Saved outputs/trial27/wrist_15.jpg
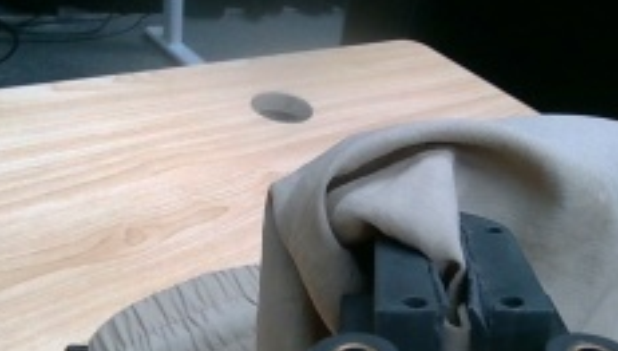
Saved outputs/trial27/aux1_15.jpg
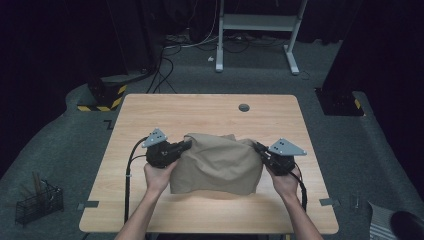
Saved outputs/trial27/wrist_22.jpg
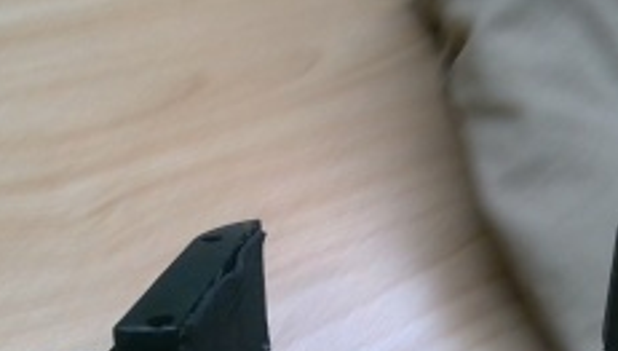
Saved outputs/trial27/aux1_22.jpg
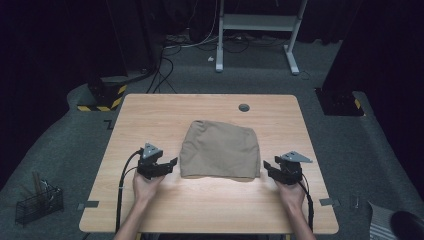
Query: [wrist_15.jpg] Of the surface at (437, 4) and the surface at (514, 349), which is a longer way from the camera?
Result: surface at (437, 4)
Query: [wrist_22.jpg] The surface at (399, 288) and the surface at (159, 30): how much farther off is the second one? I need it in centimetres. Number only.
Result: 7.6
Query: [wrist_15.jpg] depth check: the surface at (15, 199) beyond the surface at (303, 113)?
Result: no
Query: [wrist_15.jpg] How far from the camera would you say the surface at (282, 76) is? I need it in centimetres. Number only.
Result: 53.3
